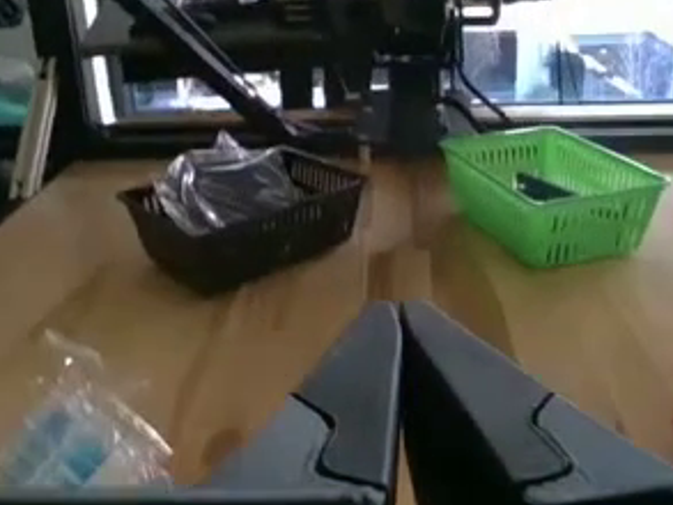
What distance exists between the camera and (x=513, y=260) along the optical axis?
53.5cm

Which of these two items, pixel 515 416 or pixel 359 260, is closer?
pixel 515 416

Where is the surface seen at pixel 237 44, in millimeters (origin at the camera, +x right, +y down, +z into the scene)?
(-144, -304, 1062)

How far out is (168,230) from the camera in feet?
1.578

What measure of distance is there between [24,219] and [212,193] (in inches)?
8.56

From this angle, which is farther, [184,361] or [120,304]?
[120,304]

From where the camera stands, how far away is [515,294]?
1.608ft

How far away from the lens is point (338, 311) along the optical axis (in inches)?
18.86

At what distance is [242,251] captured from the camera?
49.1 centimetres

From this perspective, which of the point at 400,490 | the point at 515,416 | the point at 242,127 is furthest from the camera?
the point at 242,127

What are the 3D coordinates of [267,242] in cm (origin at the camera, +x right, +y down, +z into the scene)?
(-4.7, -0.8, 50.4)

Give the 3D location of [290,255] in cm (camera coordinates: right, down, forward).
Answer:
(-3.2, 0.2, 52.5)

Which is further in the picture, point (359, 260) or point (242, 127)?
point (242, 127)

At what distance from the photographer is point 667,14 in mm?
3291

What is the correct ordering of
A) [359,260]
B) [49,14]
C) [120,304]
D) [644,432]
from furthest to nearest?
[49,14] → [359,260] → [120,304] → [644,432]

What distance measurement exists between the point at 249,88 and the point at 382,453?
2.415 ft

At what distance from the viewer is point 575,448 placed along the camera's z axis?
64mm

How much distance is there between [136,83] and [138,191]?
1.453ft

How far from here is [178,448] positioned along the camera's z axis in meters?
0.366

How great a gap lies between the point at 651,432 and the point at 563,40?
3.358 meters

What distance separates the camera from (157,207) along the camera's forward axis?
1.677 feet

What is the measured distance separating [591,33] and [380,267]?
3242 millimetres

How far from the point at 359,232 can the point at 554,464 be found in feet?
1.716
